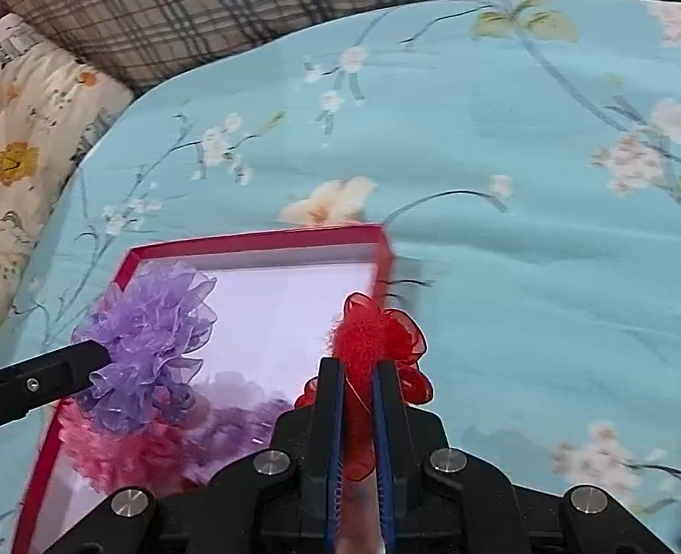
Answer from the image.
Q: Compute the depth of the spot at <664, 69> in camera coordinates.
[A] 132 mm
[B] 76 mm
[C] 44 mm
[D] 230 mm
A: [D]
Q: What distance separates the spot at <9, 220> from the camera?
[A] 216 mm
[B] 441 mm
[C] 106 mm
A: [B]
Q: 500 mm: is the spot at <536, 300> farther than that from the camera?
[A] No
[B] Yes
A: [A]
